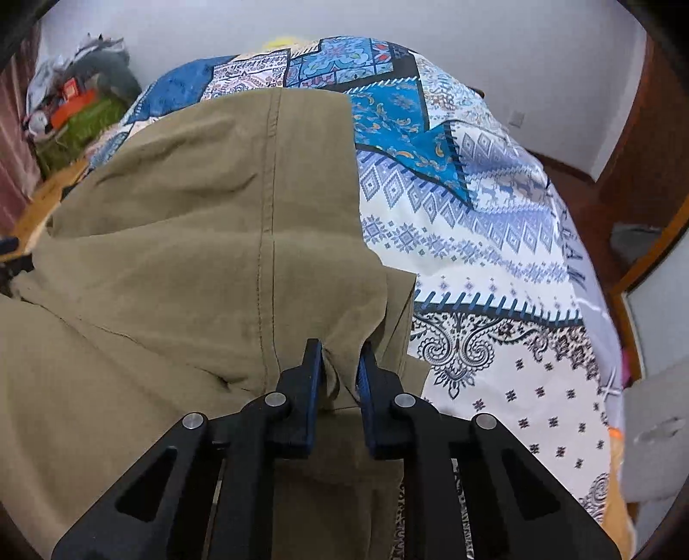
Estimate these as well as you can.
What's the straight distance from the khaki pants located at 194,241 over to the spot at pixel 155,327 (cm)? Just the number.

5.3

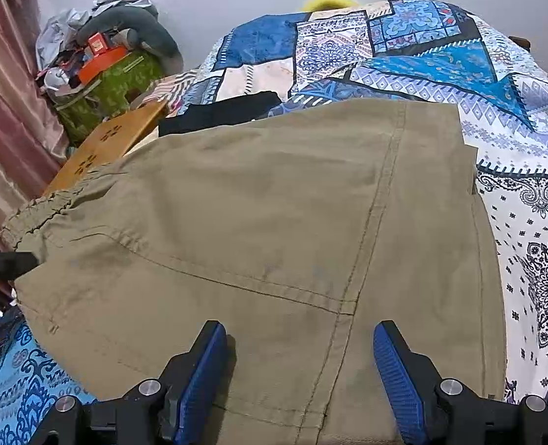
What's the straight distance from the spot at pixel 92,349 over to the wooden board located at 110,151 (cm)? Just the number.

70.4

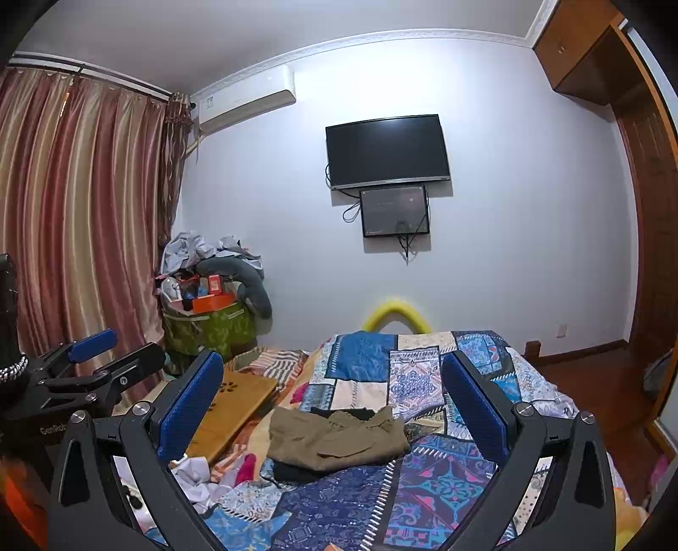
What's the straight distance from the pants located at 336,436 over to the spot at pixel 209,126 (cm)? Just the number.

229.1

